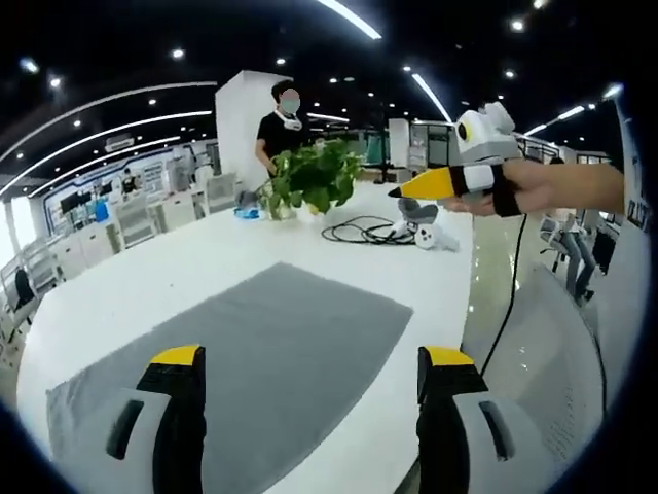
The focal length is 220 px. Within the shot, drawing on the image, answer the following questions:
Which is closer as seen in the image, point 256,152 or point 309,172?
point 309,172

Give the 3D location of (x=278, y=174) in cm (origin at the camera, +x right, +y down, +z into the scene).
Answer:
(-15.9, -27.9, 76.2)

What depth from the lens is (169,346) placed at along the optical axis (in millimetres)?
281

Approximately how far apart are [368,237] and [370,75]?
14.249 ft

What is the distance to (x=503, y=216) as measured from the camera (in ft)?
0.647

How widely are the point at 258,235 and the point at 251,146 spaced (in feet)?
9.087

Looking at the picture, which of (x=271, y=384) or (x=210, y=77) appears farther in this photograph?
(x=210, y=77)

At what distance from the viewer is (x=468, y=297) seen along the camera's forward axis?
36.0 cm

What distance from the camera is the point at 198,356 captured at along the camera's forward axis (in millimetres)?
90

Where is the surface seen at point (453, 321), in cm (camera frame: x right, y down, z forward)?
(22.9, 12.3, 31.1)

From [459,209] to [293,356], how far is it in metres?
0.299

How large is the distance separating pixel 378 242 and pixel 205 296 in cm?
47.7

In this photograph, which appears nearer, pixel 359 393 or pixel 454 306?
pixel 359 393

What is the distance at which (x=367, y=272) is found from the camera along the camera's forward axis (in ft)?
1.576

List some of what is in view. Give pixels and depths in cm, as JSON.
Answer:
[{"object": "white table", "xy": [153, 278], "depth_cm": 48.8}, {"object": "grey towel", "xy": [247, 361], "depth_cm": 27.1}, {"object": "white bench", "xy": [206, 257], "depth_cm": 59.2}]

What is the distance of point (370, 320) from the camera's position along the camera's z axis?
1.124 ft

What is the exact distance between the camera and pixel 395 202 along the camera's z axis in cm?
104.9

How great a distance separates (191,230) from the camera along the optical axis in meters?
0.864
